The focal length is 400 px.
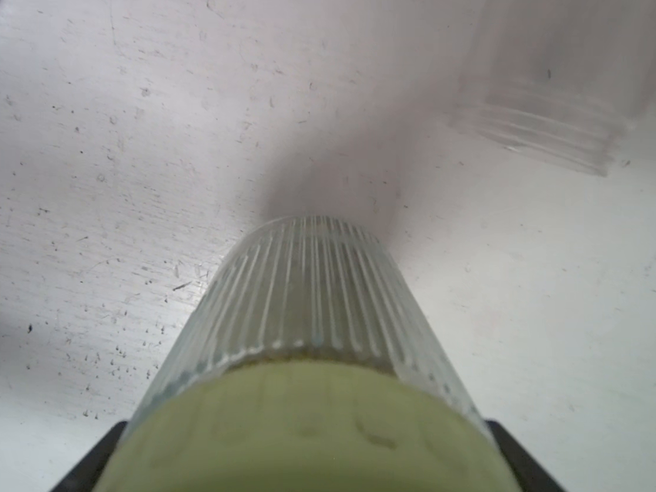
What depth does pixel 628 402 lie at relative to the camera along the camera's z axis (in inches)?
9.10

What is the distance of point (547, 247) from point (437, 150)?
0.240 ft

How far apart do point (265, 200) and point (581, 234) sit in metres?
0.158

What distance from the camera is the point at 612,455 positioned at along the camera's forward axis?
241mm

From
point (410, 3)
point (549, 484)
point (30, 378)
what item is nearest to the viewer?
point (549, 484)

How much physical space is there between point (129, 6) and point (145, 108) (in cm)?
4.4

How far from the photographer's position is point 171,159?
0.637 ft

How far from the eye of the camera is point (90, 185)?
0.651 ft

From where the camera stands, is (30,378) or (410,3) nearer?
(410,3)

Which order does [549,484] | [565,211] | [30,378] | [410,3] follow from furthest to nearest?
[30,378]
[565,211]
[410,3]
[549,484]

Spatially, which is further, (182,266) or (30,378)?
(30,378)

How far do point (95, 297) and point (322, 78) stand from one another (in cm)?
16.7

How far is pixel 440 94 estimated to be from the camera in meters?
0.185

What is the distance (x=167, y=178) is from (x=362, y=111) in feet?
0.340

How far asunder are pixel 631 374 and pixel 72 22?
0.331m

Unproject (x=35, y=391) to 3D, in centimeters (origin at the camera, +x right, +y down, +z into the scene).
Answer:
(-17.8, 8.2, 23.5)

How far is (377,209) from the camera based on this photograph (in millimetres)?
201

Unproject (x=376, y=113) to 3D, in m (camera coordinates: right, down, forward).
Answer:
(0.023, -0.060, 0.187)

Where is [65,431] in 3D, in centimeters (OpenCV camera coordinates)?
(-16.3, 10.7, 24.3)

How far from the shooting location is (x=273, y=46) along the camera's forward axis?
0.585 ft

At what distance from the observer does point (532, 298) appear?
21.4 centimetres

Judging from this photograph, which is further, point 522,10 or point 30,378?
point 30,378

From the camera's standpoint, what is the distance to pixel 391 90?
18.4 cm
